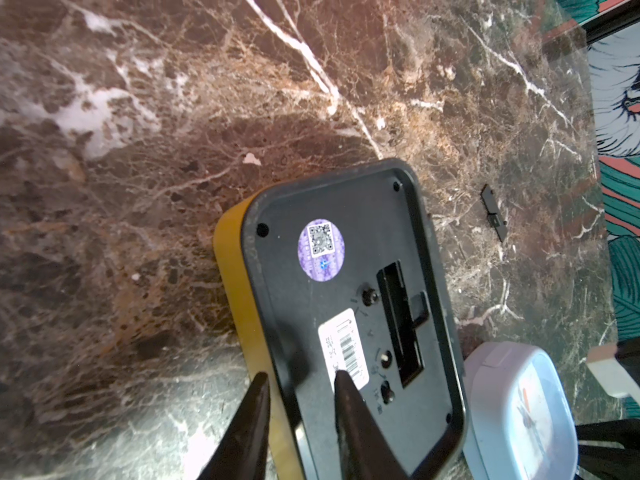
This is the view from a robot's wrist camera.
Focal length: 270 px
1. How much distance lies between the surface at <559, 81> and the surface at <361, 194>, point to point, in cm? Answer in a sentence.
In the real scene, the surface at <559, 81> and the surface at <361, 194> are separated by 47.3 centimeters, point to point.
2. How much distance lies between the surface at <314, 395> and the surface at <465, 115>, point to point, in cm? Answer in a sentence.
In the real scene, the surface at <314, 395> and the surface at <465, 115> are separated by 25.7 centimeters, point to point.
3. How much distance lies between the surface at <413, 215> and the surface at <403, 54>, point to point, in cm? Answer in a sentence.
In the real scene, the surface at <413, 215> and the surface at <403, 54> are separated by 13.6 centimeters, point to point.
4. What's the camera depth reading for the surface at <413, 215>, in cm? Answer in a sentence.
From the viewpoint of this photo, the surface at <413, 215> is 14.2 centimeters away.
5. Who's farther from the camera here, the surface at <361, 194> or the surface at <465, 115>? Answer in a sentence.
Looking at the surface at <361, 194> and the surface at <465, 115>, the one further back is the surface at <465, 115>.
